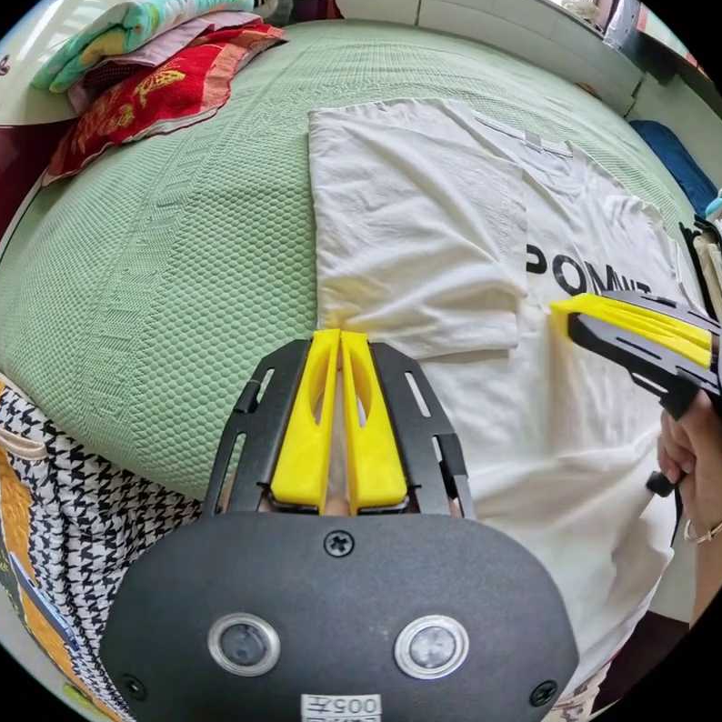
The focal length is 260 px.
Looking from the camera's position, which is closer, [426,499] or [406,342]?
[426,499]

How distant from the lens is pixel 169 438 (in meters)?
0.167

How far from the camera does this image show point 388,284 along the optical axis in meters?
0.182

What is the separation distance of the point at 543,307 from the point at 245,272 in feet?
0.863

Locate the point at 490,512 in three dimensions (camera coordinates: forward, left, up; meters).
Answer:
(0.173, -0.106, -0.123)

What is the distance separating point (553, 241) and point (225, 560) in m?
0.332

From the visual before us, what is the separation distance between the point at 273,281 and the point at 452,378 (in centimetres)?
15.7

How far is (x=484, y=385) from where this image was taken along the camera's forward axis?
18.3cm

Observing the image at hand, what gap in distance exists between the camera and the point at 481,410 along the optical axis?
7.07 inches

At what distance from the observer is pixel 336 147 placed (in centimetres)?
19.3

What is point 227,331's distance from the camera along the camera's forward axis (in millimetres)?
182

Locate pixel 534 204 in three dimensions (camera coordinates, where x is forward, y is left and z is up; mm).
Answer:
(213, -195, 169)

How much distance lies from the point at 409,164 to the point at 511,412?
0.237 m

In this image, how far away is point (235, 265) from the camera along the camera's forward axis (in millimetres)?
191

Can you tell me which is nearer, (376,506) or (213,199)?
(376,506)

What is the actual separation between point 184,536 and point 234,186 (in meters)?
0.284

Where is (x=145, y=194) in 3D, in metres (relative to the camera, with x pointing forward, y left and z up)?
(0.204, 0.269, 0.207)

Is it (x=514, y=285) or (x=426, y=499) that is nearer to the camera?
(x=426, y=499)

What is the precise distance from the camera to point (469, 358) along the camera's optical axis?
185 millimetres

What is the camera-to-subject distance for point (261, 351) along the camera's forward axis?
0.180 m

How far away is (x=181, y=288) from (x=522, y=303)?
0.299m
